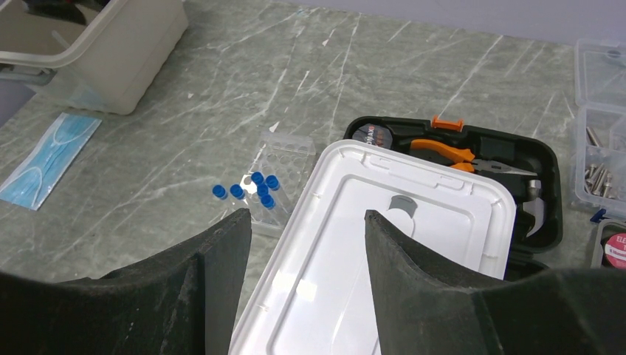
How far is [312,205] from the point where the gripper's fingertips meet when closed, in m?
0.226

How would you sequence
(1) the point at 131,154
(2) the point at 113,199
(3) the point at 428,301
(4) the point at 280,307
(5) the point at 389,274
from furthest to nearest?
(1) the point at 131,154 > (2) the point at 113,199 > (4) the point at 280,307 > (5) the point at 389,274 > (3) the point at 428,301

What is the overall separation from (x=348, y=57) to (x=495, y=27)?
0.240 m

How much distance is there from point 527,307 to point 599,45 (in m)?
0.610

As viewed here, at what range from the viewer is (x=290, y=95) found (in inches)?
20.39

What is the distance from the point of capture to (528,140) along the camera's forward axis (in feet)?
1.257

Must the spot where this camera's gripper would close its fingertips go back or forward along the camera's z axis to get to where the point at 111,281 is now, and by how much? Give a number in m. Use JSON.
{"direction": "back", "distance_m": 0.083}

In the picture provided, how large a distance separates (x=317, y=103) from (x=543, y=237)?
341 mm

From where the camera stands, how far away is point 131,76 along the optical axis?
0.527 m

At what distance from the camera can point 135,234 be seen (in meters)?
0.439

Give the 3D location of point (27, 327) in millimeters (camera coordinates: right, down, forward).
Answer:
(-36, 19, 40)

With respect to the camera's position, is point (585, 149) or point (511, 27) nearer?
point (585, 149)

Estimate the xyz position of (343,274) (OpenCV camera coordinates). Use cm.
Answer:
(2.6, 10.4, 33.7)

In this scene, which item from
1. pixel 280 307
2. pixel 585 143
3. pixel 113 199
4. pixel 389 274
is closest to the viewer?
pixel 389 274

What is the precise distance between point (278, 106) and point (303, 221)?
221 millimetres

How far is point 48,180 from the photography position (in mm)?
505

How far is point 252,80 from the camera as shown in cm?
54.7

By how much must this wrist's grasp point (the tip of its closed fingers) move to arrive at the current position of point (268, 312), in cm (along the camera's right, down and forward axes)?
(-4.6, 12.2, 18.0)

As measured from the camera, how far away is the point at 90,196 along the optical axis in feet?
1.579

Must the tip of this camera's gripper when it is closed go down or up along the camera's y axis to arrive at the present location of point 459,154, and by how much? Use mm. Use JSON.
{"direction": "up", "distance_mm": 44}

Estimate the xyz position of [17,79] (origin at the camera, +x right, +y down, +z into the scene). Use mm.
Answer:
(-435, -139, 458)

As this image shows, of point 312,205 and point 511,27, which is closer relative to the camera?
point 312,205

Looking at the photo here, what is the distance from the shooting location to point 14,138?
0.566 meters

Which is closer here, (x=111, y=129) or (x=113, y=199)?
(x=113, y=199)

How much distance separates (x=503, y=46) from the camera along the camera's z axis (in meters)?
0.501

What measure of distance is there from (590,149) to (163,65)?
681 mm

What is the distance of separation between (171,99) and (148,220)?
8.76 inches
